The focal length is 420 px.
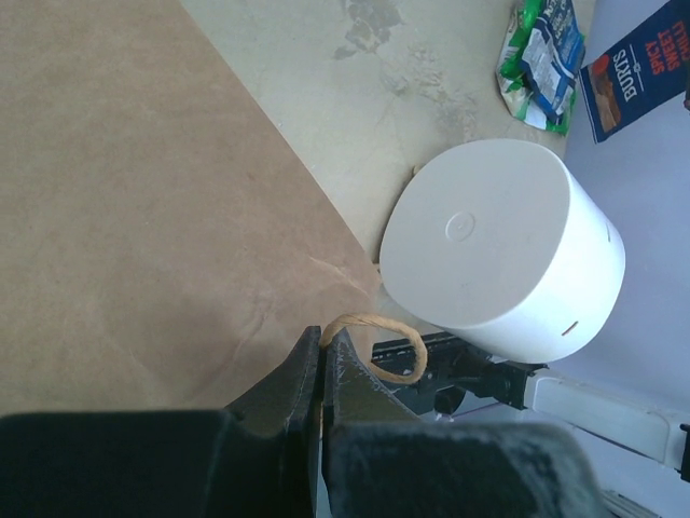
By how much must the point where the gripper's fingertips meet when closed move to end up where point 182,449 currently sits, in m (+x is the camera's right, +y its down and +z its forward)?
(-0.004, -0.011, -0.117)

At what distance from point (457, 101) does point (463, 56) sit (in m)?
0.063

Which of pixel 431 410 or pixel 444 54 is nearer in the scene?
pixel 444 54

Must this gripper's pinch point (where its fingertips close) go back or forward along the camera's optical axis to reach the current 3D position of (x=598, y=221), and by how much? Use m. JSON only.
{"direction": "forward", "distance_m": 0.293}

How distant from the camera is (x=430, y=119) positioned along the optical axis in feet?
1.938

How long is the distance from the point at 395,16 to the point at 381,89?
0.290 ft

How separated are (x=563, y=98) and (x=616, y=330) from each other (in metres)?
0.451

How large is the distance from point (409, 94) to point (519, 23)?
22.8cm

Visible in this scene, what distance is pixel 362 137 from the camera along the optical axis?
527 millimetres

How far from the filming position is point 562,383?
0.596 m

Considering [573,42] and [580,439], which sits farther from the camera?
[580,439]

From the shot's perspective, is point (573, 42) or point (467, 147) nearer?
point (467, 147)

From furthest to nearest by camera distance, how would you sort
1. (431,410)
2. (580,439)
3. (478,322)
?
1. (580,439)
2. (431,410)
3. (478,322)

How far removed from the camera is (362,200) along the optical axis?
0.549m

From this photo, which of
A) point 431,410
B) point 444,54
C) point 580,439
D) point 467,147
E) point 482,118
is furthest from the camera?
point 580,439

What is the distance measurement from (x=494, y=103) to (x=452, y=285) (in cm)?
37.4

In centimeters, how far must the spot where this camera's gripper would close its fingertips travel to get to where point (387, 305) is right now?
47.8

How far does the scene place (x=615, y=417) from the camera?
537 millimetres

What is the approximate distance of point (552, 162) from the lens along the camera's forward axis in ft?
1.374

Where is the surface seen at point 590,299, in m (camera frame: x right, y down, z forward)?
(0.255, 0.039, 0.442)

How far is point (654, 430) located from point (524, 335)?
0.236 meters

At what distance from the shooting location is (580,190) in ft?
1.376

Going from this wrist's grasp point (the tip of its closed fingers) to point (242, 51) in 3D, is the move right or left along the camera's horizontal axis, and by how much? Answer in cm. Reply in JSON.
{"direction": "left", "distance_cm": 10.0}

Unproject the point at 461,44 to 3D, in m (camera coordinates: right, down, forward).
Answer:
(0.160, -0.312, 0.596)

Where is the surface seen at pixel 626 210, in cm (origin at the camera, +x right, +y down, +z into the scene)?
(52.8, -9.9, 79.2)

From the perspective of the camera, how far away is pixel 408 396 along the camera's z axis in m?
0.680

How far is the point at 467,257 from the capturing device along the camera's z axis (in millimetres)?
448
